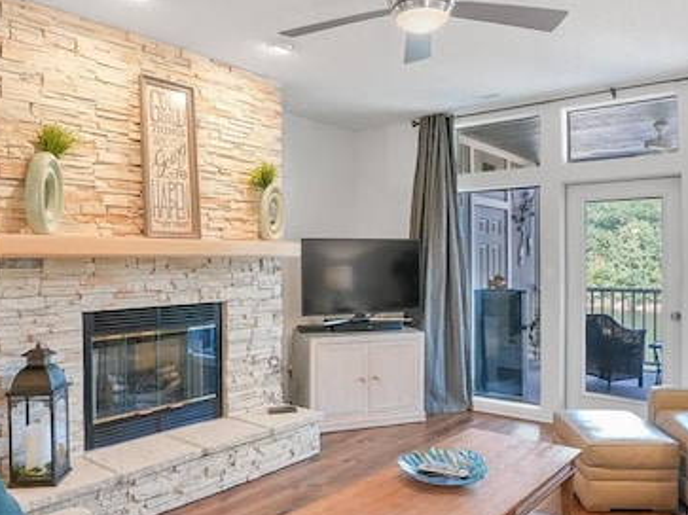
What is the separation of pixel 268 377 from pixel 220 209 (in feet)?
4.15

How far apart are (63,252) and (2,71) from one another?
95cm

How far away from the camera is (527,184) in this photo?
5086 millimetres

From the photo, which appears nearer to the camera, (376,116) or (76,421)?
(76,421)

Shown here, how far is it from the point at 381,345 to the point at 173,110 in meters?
2.48

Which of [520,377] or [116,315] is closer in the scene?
[116,315]

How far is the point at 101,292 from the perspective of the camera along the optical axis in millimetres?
3266

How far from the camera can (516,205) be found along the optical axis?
17.1ft

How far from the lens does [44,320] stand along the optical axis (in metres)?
3.02

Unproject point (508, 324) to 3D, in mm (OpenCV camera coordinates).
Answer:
(1501, 615, 5307)

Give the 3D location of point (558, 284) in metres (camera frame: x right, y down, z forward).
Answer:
(1.81, 0.23, 4.93)

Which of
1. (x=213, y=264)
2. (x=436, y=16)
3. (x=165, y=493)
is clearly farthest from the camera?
(x=213, y=264)

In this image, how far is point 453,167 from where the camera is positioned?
529 cm

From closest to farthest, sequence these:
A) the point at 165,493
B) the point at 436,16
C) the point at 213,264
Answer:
1. the point at 436,16
2. the point at 165,493
3. the point at 213,264

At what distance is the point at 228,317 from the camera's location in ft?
13.0

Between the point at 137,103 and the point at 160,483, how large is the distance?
7.13ft

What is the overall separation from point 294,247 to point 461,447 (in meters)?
1.97

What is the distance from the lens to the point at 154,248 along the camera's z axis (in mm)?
3246

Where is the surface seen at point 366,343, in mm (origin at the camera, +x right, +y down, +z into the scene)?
(185, 712, 4787)

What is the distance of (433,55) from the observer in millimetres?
3819

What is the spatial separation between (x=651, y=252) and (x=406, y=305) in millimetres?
1996

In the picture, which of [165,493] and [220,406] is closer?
[165,493]

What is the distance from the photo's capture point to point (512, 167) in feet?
17.0
